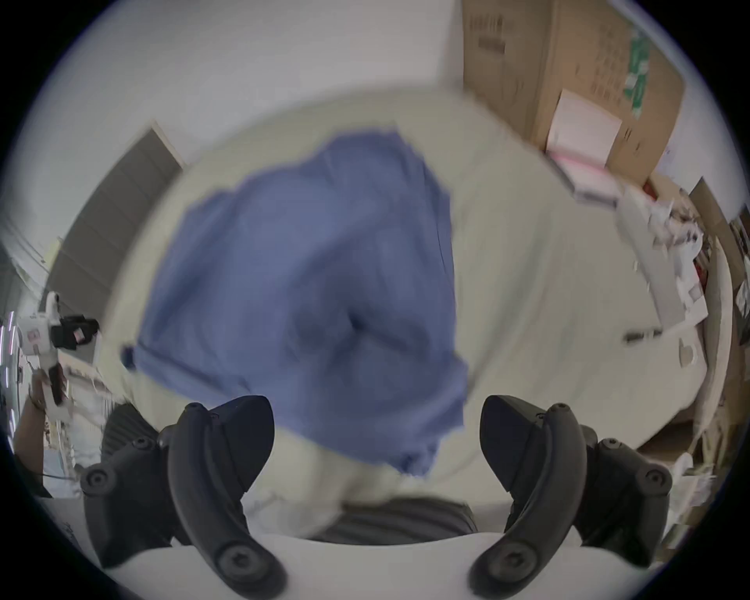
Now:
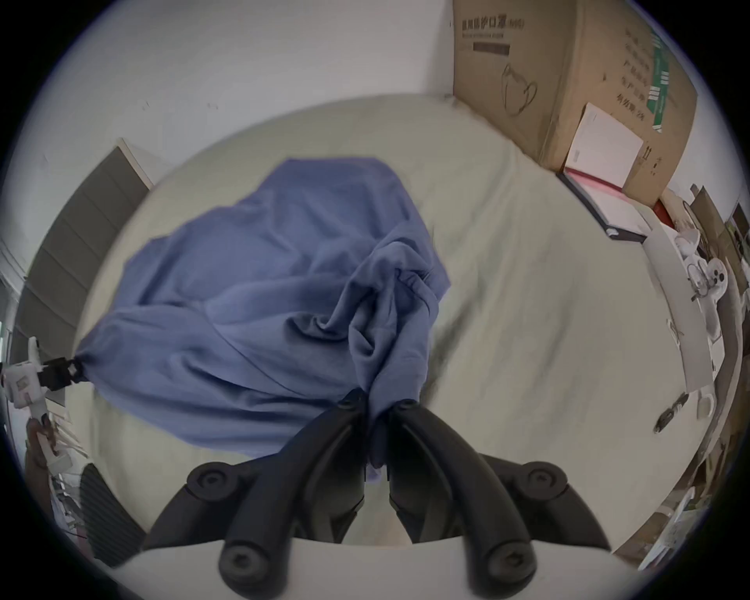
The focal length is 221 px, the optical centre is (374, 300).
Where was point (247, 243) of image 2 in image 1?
[310, 186]
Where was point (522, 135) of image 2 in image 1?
[514, 118]
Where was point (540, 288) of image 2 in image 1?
[506, 212]
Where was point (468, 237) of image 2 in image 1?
[459, 182]
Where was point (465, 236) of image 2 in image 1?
[456, 181]
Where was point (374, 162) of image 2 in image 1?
[397, 137]
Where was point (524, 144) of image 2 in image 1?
[515, 125]
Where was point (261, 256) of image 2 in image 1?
[323, 192]
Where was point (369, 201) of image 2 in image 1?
[395, 161]
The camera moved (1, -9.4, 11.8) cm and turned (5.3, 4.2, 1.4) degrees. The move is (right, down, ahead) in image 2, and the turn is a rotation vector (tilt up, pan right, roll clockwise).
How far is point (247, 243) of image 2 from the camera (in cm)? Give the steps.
Match in image 1: (310, 186)
Lens distortion: too large to triangulate
Estimated depth ≈ 22.9 cm
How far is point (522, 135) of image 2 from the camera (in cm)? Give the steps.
Match in image 1: (514, 118)
Lens distortion: too large to triangulate
Estimated depth ≈ 30.2 cm
